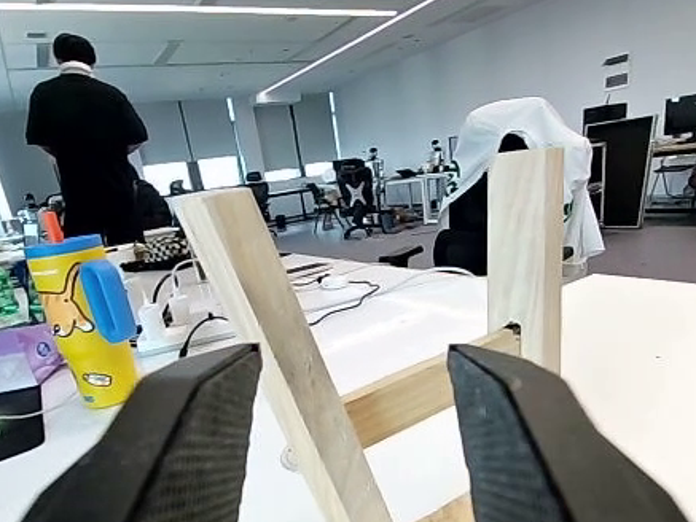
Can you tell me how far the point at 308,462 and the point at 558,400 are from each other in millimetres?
143

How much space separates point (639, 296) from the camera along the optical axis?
0.69 meters

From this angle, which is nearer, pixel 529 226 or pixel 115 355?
pixel 529 226

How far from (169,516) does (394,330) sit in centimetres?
66.2

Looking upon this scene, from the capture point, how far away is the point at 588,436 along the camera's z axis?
62 millimetres

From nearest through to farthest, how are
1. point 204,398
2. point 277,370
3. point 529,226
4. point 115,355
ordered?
point 204,398 → point 277,370 → point 529,226 → point 115,355

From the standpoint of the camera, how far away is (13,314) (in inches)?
47.04

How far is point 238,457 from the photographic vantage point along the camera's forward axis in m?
0.08

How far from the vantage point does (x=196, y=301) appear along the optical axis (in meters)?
0.84

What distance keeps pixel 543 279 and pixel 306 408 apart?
0.14 meters

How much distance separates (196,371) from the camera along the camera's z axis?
0.08 meters

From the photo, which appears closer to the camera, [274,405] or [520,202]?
[274,405]

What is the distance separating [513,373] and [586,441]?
16mm

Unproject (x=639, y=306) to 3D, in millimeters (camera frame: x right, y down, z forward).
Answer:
(396, 63, 655)

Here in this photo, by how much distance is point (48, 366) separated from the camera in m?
0.72

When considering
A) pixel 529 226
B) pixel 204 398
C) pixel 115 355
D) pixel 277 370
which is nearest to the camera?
pixel 204 398

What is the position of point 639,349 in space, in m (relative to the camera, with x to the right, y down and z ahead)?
(0.322, 0.098, 0.527)

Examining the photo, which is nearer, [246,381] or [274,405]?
[246,381]

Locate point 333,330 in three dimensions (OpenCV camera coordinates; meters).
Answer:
(-0.023, 0.110, 0.750)

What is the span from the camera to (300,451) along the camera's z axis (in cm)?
19.0

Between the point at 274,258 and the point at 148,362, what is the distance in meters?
0.64

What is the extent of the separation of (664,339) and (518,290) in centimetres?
39.8

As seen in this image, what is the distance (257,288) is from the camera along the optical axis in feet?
0.56
